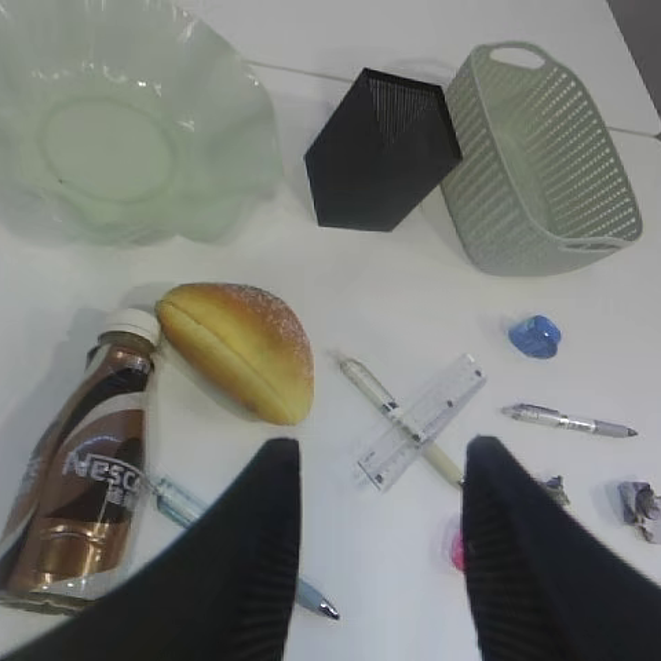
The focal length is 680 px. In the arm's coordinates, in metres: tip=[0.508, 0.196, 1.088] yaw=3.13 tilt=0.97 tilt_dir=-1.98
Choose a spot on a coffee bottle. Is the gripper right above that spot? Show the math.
Coffee bottle: pixel (62, 551)
Where the gripper would land: (84, 612)
Gap right in the image ≈ -0.022 m
Gap up in the image ≈ 0.021 m
Image right, in the arm's axes = (cos(yaw), sin(yaw)) = (cos(3.13), sin(3.13)) = (-1.000, 0.012)
Image up, in the arm's axes = (-sin(yaw), cos(yaw)) = (-0.012, -1.000)
Move = gap right * image right + gap up * image up = -0.022 * (-1.000, 0.012) + 0.021 * (-0.012, -1.000) = (0.022, -0.021) m
Goal = tip + move = (0.508, 0.196) + (0.022, -0.021) = (0.530, 0.175) m
Length of the move = sqrt(0.022^2 + (-0.021)^2) = 0.030 m
Lined up (within 0.02 m)? 0.030 >= 0.02, so no
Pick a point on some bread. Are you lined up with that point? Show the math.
Bread: pixel (237, 333)
Where the gripper would land: (84, 612)
Gap right in the image ≈ 0.048 m
Gap up in the image ≈ 0.150 m
Image right, in the arm's axes = (cos(yaw), sin(yaw)) = (cos(3.13), sin(3.13)) = (-1.000, 0.012)
Image up, in the arm's axes = (-sin(yaw), cos(yaw)) = (-0.012, -1.000)
Move = gap right * image right + gap up * image up = 0.048 * (-1.000, 0.012) + 0.150 * (-0.012, -1.000) = (-0.050, -0.149) m
Goal = tip + move = (0.508, 0.196) + (-0.050, -0.149) = (0.458, 0.047) m
Length of the move = sqrt((-0.050)^2 + (-0.149)^2) = 0.157 m
Lined up (within 0.02 m)? 0.157 >= 0.02, so no
